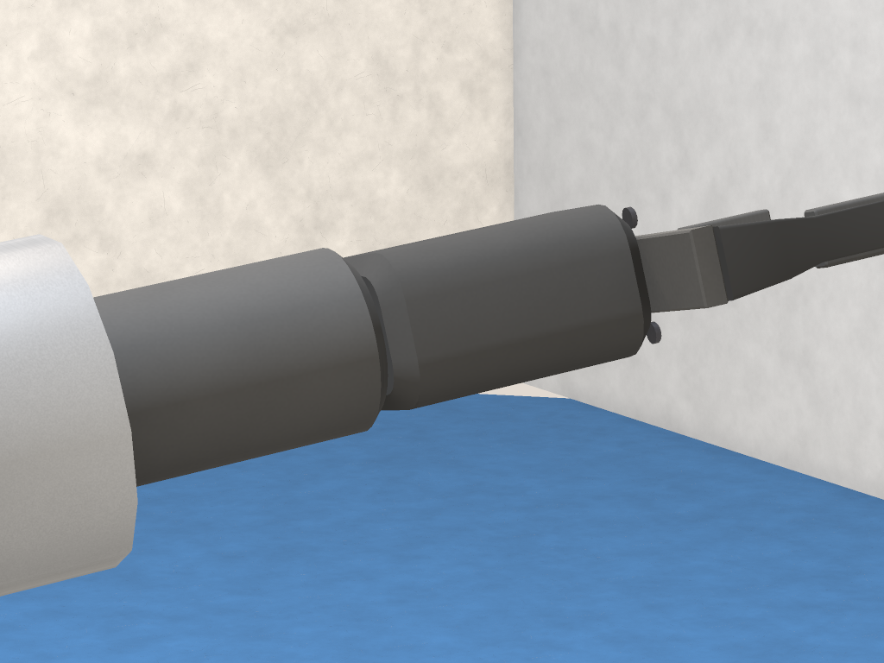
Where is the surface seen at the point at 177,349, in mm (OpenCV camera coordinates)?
(-56, 4, 639)

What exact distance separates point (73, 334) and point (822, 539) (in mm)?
3609

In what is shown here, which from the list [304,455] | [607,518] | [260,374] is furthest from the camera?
[304,455]

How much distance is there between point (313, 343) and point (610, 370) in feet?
14.229

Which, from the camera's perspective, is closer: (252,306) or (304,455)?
(252,306)

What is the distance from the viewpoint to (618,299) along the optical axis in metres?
0.674

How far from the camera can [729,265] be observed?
65.7cm

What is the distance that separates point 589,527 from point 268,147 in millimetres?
1012

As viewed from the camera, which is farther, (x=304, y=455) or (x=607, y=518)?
(x=304, y=455)

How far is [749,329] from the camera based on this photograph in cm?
462.7

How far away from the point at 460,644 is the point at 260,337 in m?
3.076

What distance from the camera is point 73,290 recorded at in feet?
2.044

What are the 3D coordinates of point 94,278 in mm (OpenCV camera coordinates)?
(-550, -84, 4806)

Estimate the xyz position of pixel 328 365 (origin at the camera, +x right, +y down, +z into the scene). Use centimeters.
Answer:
(-2.4, 0.7, 65.1)

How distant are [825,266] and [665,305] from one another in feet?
0.126

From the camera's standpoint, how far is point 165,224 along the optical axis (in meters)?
4.854

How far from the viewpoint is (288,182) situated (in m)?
4.956

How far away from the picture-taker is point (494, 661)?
11.896 ft

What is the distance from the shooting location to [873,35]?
14.091ft

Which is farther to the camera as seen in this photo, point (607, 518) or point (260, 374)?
point (607, 518)

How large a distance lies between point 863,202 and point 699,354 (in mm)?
4077

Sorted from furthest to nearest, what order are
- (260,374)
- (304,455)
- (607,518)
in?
(304,455) > (607,518) > (260,374)

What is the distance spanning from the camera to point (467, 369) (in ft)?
2.168
